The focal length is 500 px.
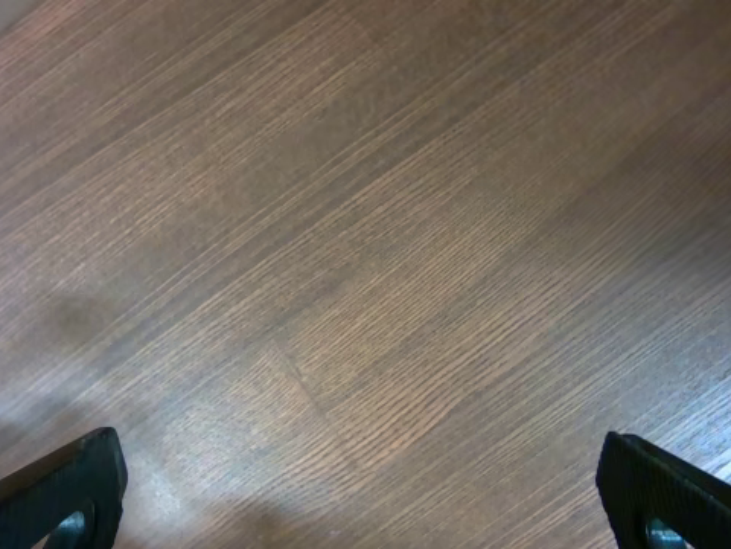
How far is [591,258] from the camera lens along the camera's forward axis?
0.298 meters

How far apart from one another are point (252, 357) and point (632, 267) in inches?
9.42

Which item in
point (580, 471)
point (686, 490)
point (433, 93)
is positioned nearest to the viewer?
point (686, 490)

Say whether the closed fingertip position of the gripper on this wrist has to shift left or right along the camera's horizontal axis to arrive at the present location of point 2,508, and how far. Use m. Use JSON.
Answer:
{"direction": "left", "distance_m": 0.048}

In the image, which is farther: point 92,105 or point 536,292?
point 92,105

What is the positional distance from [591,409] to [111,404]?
29.4 centimetres

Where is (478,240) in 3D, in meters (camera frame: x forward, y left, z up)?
(0.305, -0.070, 0.021)

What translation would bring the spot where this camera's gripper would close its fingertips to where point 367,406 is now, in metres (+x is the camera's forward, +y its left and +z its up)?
(0.204, 0.000, -0.045)

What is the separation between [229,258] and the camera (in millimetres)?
316

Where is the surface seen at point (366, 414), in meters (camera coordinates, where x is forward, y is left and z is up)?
(0.299, -0.001, -0.084)

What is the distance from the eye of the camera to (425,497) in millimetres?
291

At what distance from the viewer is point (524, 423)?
291mm

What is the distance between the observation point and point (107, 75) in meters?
0.337

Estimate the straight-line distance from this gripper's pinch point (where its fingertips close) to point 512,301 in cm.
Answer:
22.3

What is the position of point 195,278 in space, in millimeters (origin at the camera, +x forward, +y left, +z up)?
(316, 108, -2)

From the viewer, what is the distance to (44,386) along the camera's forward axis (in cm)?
31.6

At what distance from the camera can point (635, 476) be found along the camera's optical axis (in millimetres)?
83

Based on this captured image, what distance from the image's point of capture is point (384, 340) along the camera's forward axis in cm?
30.3

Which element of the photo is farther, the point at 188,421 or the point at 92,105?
the point at 92,105

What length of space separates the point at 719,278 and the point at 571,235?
0.297 feet

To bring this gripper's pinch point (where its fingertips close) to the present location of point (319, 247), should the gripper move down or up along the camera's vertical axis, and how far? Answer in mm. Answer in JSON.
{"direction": "up", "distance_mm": 51}

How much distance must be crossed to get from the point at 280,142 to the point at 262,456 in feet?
0.648

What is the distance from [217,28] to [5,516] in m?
0.339

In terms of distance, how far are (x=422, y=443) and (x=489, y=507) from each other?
53 millimetres

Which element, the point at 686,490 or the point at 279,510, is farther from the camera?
the point at 279,510

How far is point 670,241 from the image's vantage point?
0.296 meters

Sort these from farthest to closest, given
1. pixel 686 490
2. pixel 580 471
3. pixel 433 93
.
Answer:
pixel 433 93 > pixel 580 471 > pixel 686 490
